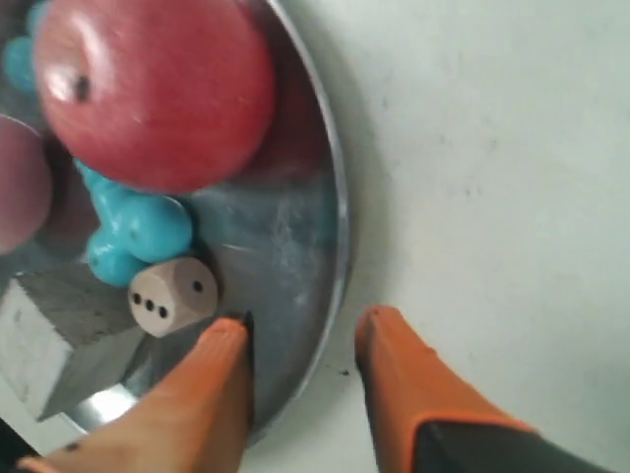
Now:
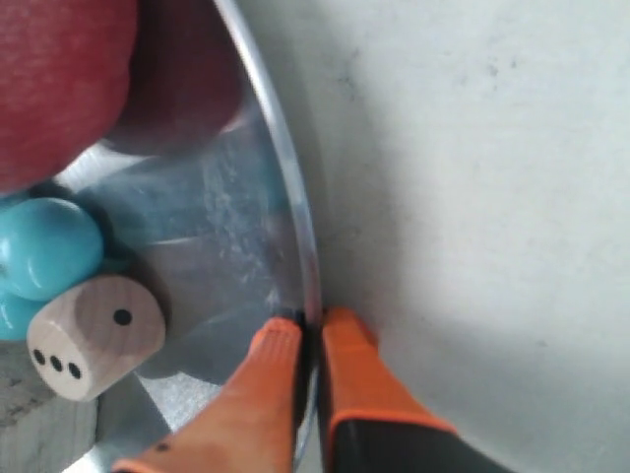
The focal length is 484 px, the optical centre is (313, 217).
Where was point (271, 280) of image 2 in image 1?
[303, 288]
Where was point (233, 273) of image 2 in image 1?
[277, 276]
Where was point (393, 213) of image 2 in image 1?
[386, 258]
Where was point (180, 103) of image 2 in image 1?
[274, 166]
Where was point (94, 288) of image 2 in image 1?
[187, 266]
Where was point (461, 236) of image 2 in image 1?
[423, 280]
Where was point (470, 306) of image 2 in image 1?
[420, 323]
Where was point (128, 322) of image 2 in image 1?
[200, 291]
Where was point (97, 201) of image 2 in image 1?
[197, 207]
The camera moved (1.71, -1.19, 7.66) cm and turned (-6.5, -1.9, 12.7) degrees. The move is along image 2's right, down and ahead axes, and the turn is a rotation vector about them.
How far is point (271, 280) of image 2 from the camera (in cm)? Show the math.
Same point in image 1: (303, 288)
Lens distortion: small
With the camera's turn undone = (303, 288) rotated by (6.5, 1.9, -12.7) degrees = (329, 232)
Shift in x = 329 - 271 = 58 px
Pixels from centre = 329 - 313 = 16 px
Depth = (focal length × move right - pixels from centre × move ahead) / shift = (484 × 1.71 - 16 × 7.66) / 58 = (827.64 - 122.56) / 58 = 705.08 / 58 = 12.2 cm
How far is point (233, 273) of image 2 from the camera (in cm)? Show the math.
Same point in image 1: (277, 276)
Lens distortion: small
With the camera's turn undone = (277, 276) rotated by (6.5, 1.9, -12.7) degrees = (301, 226)
Shift in x = 301 - 233 = 68 px
Pixels from centre = 301 - 313 = -12 px
Depth = (focal length × move right - pixels from centre × move ahead) / shift = (484 × 1.71 - (-12) × 7.66) / 68 = (827.64 - (-91.92)) / 68 = 919.56 / 68 = 13.5 cm
